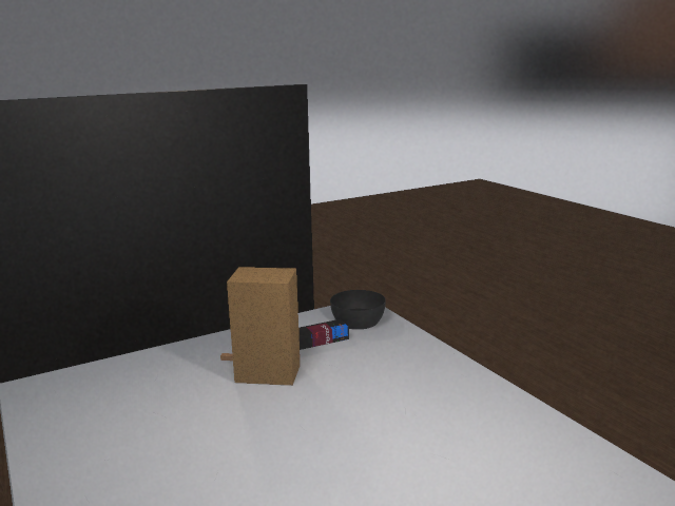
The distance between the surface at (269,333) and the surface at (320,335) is 182mm.
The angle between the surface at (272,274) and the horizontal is 0 deg.
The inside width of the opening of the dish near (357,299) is 112mm.
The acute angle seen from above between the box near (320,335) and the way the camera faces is 66 deg.
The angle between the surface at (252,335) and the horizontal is 90 deg.
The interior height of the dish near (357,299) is 39mm.
